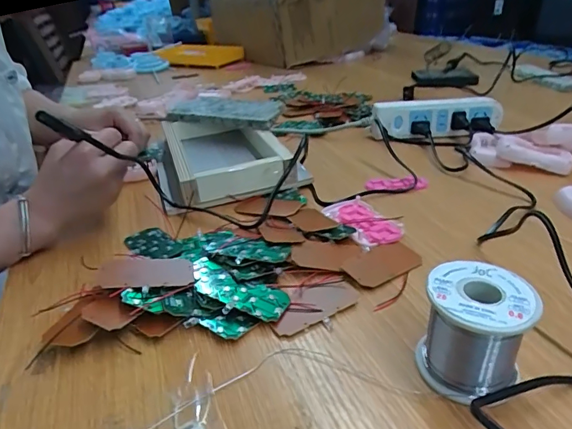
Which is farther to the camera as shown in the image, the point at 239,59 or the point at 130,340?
the point at 239,59

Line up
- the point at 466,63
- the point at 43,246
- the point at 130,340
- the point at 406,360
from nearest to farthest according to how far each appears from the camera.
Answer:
the point at 406,360
the point at 130,340
the point at 43,246
the point at 466,63

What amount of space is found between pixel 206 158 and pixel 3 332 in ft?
1.492

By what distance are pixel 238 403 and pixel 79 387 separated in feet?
0.361

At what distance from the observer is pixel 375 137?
2.305 ft

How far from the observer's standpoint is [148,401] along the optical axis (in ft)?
0.903

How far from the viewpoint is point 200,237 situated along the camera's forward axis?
1.424 ft

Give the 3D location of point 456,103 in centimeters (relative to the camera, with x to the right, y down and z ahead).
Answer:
(26.1, -17.1, 65.9)

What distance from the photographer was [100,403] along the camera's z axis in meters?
0.274

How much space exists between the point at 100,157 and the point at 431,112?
480mm

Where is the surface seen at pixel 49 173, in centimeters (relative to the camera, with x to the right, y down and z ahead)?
(-22.7, -3.9, 41.4)

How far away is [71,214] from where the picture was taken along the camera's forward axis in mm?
424

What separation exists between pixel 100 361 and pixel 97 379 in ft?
0.053

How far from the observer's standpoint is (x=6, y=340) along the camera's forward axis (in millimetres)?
327

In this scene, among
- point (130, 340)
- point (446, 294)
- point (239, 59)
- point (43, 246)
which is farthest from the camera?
point (239, 59)

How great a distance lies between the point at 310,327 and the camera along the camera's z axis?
0.324 m

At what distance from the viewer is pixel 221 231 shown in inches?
17.59

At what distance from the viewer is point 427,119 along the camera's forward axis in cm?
66.0

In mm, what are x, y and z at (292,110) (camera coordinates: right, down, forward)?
(14, -207, 853)

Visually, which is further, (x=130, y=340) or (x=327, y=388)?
(x=130, y=340)

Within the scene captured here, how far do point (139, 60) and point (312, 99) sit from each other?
0.720 m

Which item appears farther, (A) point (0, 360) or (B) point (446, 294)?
(A) point (0, 360)

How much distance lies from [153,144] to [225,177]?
22.4cm
